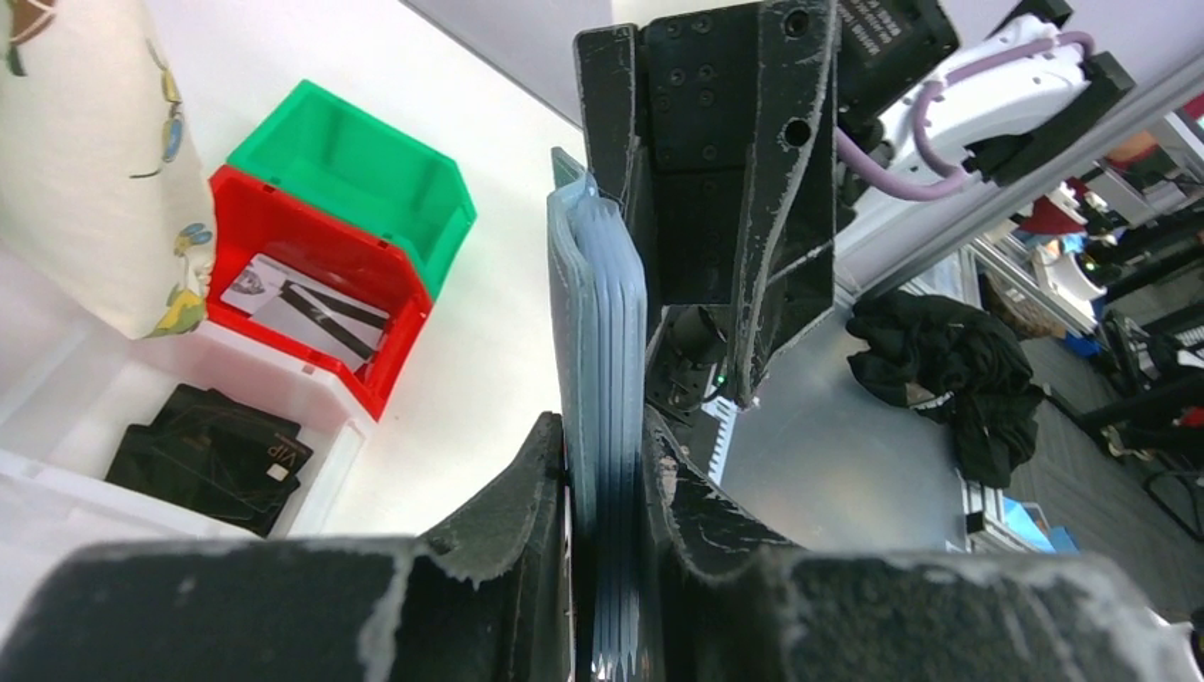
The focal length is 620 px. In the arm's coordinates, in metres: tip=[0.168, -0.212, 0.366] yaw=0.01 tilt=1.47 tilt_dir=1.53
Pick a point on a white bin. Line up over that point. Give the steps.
White bin: at (87, 412)
Going straight down, the gripper lands at: (366, 627)
Offset right in the picture ≈ -0.197 m
Offset up in the picture ≈ 0.114 m
Picture right, in the arm's axes = (cos(yaw), sin(yaw)) = (cos(0.01), sin(0.01)) = (1.000, 0.010)
Picture up, in the arm's axes = (-sin(yaw), cos(yaw)) = (-0.010, 1.000)
Move = offset right × picture right + offset up × picture up = -0.197 × (1.000, 0.010) + 0.114 × (-0.010, 1.000) = (-0.198, 0.112) m
Target = tip + move = (0.168, -0.212) + (-0.198, 0.112) = (-0.030, -0.100) m
Length of the move = √((-0.198)² + 0.112²) = 0.227 m
Lined up to begin with (within 0.02 m)? 0.227 ≥ 0.02, so no
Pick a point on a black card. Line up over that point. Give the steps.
Black card: at (215, 455)
Going straight down, the gripper lands at: (366, 627)
Offset right in the picture ≈ -0.119 m
Offset up in the picture ≈ 0.097 m
Picture right, in the arm's axes = (cos(yaw), sin(yaw)) = (cos(0.01), sin(0.01)) = (1.000, 0.010)
Picture up, in the arm's axes = (-sin(yaw), cos(yaw)) = (-0.010, 1.000)
Move = offset right × picture right + offset up × picture up = -0.119 × (1.000, 0.010) + 0.097 × (-0.010, 1.000) = (-0.120, 0.096) m
Target = tip + move = (0.168, -0.212) + (-0.120, 0.096) = (0.048, -0.116) m
Length of the move = √((-0.120)² + 0.096²) = 0.154 m
Lined up to begin with (within 0.02 m)? 0.154 ≥ 0.02, so no
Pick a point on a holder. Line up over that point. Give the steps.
Holder: at (597, 327)
Going straight down, the gripper lands at: (366, 627)
Offset right in the picture ≈ -0.023 m (measured parallel to the ground, though from here the point appears right of the landing spot)
Offset up in the picture ≈ -0.008 m (measured parallel to the ground, though from here the point appears above the landing spot)
Picture right, in the arm's axes = (cos(yaw), sin(yaw)) = (cos(0.01), sin(0.01)) = (1.000, 0.010)
Picture up, in the arm's axes = (-sin(yaw), cos(yaw)) = (-0.010, 1.000)
Move = offset right × picture right + offset up × picture up = -0.023 × (1.000, 0.010) + (-0.008) × (-0.010, 1.000) = (-0.023, -0.008) m
Target = tip + move = (0.168, -0.212) + (-0.023, -0.008) = (0.145, -0.220) m
Length of the move = √((-0.023)² + (-0.008)²) = 0.024 m
Lined up to begin with (within 0.02 m)? 0.024 ≥ 0.02, so no
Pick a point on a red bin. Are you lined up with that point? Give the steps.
Red bin: at (403, 334)
Going straight down, the gripper lands at: (366, 627)
Offset right in the picture ≈ -0.019 m (measured parallel to the ground, though from here the point appears right of the landing spot)
Offset up in the picture ≈ 0.207 m
Picture right, in the arm's axes = (cos(yaw), sin(yaw)) = (cos(0.01), sin(0.01)) = (1.000, 0.010)
Picture up, in the arm's axes = (-sin(yaw), cos(yaw)) = (-0.010, 1.000)
Move = offset right × picture right + offset up × picture up = -0.019 × (1.000, 0.010) + 0.207 × (-0.010, 1.000) = (-0.021, 0.207) m
Target = tip + move = (0.168, -0.212) + (-0.021, 0.207) = (0.147, -0.005) m
Length of the move = √((-0.021)² + 0.207²) = 0.208 m
Lined up (within 0.02 m)? 0.208 ≥ 0.02, so no
